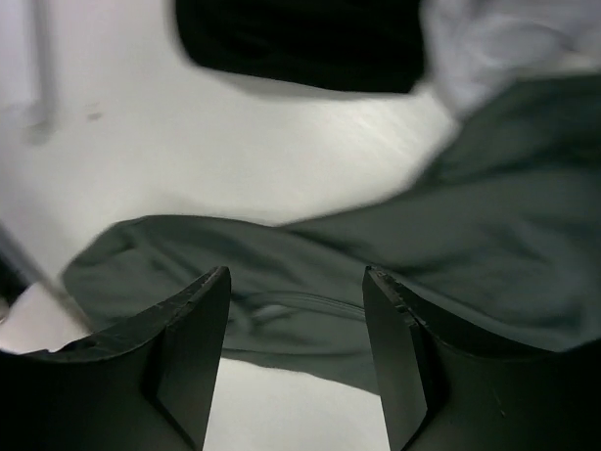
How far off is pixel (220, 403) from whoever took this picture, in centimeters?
roughly 31.9 cm
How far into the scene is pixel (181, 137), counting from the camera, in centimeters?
roughly 32.8 cm
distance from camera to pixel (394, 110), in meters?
roughly 0.303 m
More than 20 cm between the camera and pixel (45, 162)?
yes
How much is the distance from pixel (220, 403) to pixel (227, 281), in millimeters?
roughly 214 mm
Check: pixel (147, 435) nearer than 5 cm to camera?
no
